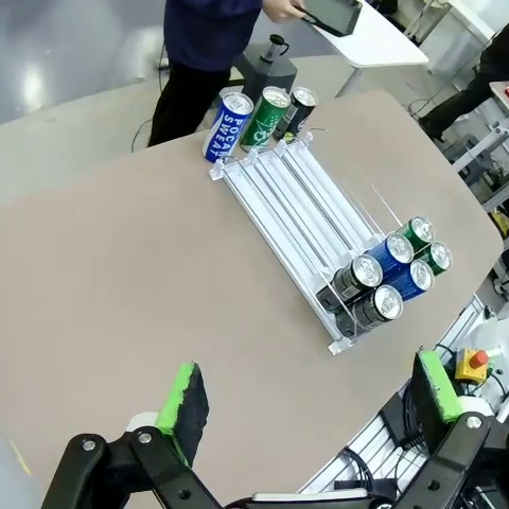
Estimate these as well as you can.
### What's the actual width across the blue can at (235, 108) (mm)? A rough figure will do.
48

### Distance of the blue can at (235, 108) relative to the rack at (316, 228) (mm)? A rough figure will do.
259

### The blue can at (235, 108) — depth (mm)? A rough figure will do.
577

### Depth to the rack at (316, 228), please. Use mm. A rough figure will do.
698

